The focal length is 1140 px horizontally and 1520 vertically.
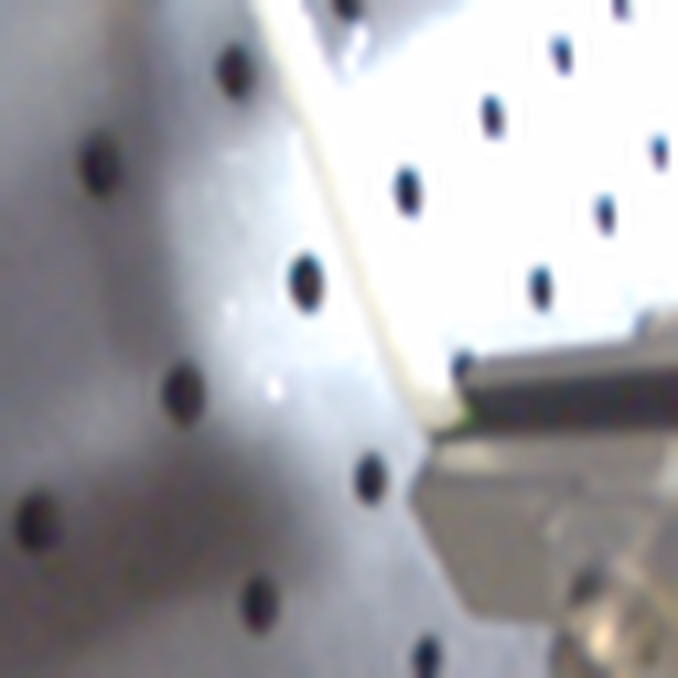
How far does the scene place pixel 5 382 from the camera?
0.13 metres

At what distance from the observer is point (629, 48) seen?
0.22m

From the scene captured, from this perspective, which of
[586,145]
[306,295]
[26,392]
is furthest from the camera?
[586,145]

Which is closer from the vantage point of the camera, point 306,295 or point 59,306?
point 59,306

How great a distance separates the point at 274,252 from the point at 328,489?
2.7 cm

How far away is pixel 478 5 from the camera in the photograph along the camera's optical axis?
0.19 meters

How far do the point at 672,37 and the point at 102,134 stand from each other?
13.8cm

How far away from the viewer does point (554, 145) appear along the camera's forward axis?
0.20 metres

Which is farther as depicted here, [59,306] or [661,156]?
[661,156]

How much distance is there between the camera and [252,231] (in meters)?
0.16

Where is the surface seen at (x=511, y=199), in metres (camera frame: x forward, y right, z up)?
(0.193, 0.030, 0.018)

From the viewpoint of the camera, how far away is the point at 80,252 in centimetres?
13.8

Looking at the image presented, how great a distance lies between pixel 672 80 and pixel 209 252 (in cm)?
12.3

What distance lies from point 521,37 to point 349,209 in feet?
0.22

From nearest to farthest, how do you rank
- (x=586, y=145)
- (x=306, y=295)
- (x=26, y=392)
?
(x=26, y=392) < (x=306, y=295) < (x=586, y=145)

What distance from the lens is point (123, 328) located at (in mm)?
142

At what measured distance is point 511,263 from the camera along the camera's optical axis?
192 mm

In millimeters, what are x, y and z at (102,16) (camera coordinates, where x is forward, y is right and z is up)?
(141, -30, 31)

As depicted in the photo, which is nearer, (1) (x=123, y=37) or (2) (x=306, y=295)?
(1) (x=123, y=37)

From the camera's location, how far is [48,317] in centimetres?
13.5

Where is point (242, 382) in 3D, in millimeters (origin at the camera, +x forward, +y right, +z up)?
(154, -13, -4)

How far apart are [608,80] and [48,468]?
5.06 inches
